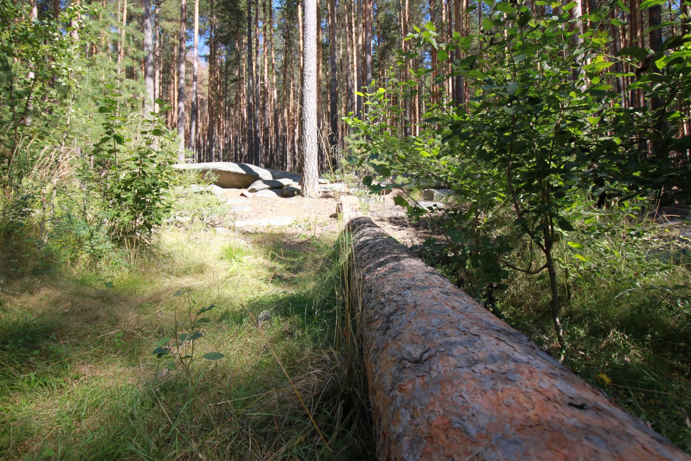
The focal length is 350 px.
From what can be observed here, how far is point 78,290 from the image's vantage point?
2724 mm

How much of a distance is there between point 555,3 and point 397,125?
1.76 meters

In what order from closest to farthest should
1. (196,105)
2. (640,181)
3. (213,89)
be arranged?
(640,181), (196,105), (213,89)

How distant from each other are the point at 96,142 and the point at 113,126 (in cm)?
124

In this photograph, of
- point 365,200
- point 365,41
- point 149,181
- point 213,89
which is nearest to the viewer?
point 149,181

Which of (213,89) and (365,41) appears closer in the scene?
(365,41)

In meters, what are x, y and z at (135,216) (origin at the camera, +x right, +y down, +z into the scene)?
(-2.22, -0.15, 3.63)

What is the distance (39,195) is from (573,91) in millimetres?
4477

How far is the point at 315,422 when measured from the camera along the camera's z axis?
151 centimetres

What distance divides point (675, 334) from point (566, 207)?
93 centimetres

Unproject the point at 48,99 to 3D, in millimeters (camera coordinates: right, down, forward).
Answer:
(-3671, -1622, 4203)

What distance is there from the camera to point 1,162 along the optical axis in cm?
326

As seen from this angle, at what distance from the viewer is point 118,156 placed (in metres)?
3.93

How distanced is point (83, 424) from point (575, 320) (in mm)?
2888

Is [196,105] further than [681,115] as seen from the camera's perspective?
Yes

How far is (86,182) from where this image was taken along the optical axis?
3.80m

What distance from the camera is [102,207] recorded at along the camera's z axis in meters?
3.59

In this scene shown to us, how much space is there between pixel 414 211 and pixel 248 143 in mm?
19788

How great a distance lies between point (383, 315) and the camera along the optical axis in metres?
1.67

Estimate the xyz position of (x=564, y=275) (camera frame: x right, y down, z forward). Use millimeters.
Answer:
(1570, 321, 2573)

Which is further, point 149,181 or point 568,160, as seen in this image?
point 149,181

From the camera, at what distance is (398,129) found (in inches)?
99.6

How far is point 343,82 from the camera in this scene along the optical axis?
1991 cm
